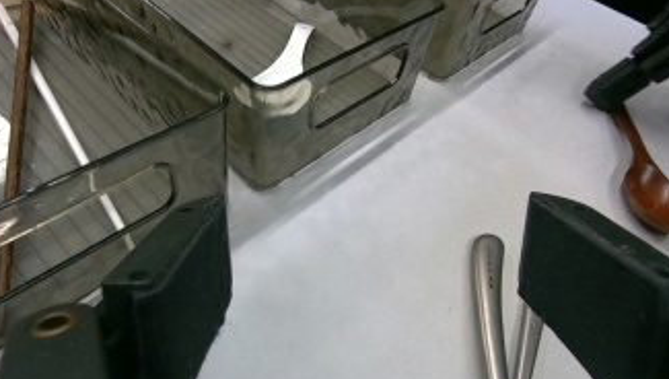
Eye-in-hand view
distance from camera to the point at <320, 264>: 9 in
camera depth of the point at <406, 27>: 10 in
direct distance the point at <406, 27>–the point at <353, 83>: 3 in
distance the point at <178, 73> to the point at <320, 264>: 5 in
